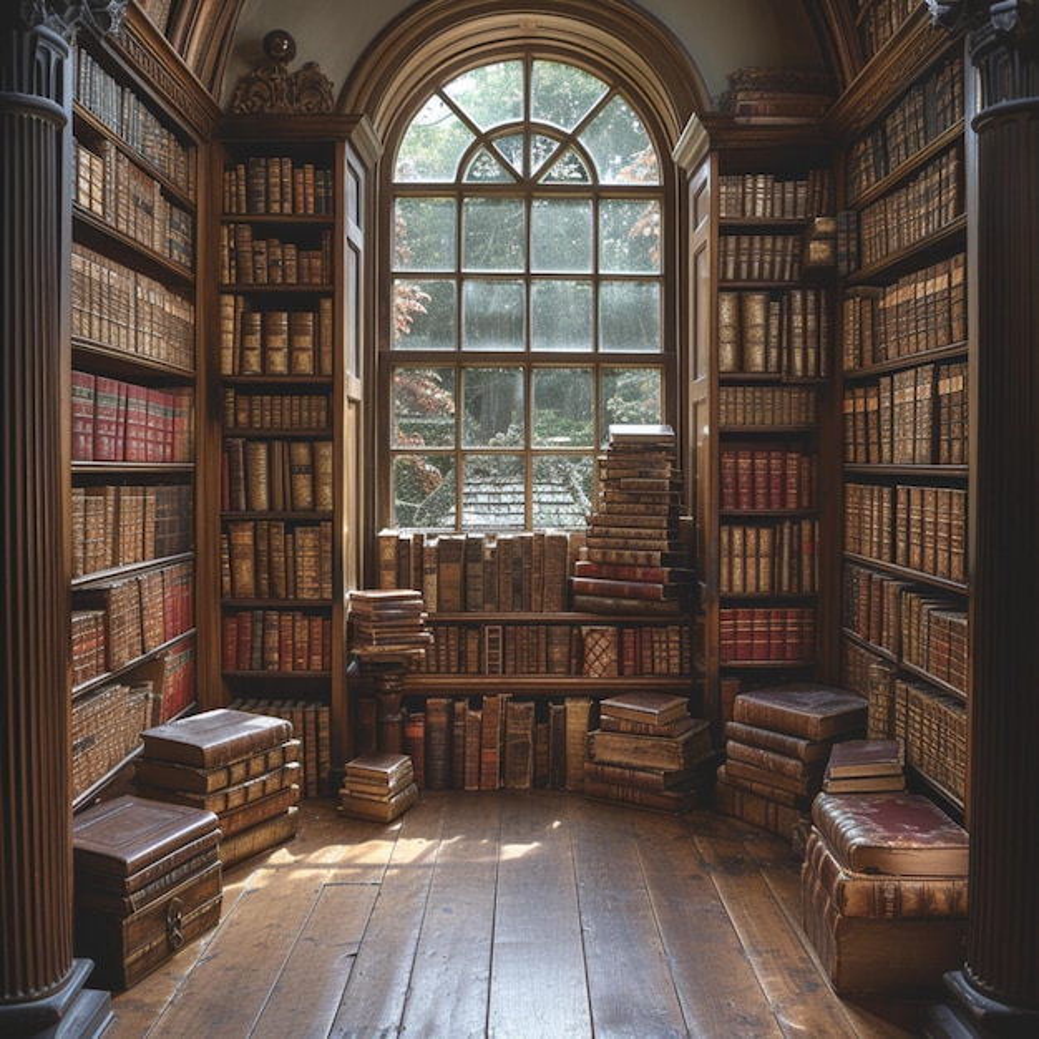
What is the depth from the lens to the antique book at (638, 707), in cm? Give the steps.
Opposite edges: (599, 705), (688, 712)
Actual span across the line of sight ≈ 37.1 cm
Apparent span = sqrt((688 - 599)^2 + (712 - 705)^2) = 89 px
Focal length ≈ 1010 px
Depth = focal length * actual span / apparent span = 1010 * 37.1 / 89 = 421.0 cm
